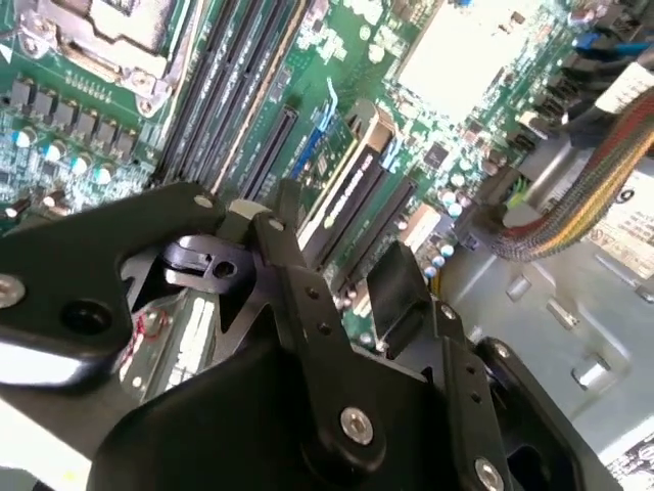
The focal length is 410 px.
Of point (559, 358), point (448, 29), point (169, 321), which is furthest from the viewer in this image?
point (169, 321)

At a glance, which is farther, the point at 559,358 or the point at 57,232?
the point at 559,358

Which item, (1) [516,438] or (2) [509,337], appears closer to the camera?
(1) [516,438]

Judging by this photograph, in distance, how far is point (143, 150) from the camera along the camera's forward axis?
0.732 ft

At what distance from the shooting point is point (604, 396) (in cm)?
15.7

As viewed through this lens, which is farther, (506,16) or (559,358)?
(506,16)

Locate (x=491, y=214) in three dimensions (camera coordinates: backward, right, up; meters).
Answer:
(-0.200, 0.082, 0.015)

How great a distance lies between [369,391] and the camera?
0.071m

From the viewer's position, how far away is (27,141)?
0.684 ft

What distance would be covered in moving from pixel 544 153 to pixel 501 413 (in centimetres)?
18.2

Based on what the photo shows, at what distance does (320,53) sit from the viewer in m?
0.206

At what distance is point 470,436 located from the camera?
7.2 centimetres

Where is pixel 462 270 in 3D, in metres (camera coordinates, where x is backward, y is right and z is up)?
(-0.259, 0.088, -0.017)

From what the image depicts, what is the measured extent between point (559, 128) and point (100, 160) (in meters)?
0.250

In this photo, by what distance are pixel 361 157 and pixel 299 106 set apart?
0.072 metres

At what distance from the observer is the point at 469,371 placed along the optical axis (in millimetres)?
93

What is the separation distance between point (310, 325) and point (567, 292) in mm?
160

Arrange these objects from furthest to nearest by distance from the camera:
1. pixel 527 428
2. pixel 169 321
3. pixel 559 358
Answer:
pixel 169 321, pixel 559 358, pixel 527 428

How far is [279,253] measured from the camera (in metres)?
0.101

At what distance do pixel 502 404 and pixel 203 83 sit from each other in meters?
0.196

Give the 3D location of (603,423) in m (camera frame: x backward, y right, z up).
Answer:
(-0.153, 0.106, -0.069)

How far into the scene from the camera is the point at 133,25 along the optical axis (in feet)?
0.629

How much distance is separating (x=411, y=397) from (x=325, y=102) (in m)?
0.173
